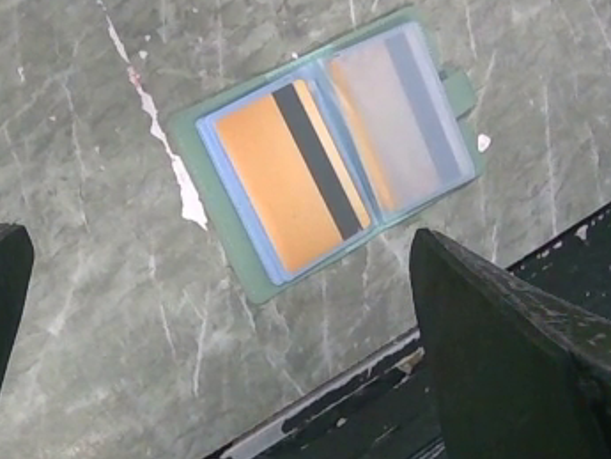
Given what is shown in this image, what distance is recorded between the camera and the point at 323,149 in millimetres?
361

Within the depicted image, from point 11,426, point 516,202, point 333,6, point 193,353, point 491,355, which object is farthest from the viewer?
point 516,202

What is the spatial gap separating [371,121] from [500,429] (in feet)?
0.891

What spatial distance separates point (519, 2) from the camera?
419 millimetres

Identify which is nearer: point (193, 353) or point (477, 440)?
point (477, 440)

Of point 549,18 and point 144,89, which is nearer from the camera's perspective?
point 144,89

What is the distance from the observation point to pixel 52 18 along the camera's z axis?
1.031 ft

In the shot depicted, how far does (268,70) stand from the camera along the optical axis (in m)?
0.358

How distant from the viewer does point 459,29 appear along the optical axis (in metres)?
0.403

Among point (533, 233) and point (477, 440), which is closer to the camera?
point (477, 440)

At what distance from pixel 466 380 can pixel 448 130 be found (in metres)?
0.273

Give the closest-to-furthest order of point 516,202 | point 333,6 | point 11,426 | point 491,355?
point 491,355
point 11,426
point 333,6
point 516,202

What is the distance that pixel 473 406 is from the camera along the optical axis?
0.407 ft

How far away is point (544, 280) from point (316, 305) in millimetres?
148

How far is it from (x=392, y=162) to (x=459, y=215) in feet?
0.193

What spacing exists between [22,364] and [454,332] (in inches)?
9.70

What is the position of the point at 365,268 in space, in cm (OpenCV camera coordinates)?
(3.2, 2.0, 38.5)

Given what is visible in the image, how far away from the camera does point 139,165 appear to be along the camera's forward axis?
0.334 metres

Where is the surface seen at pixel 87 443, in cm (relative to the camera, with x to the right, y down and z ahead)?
(-10.3, 10.1, 33.1)

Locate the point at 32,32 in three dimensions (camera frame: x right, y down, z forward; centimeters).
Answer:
(-12.9, -9.2, 31.1)

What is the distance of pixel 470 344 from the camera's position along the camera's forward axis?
0.408 ft

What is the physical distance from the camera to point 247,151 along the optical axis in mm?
347

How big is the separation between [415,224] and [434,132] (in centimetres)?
5.3
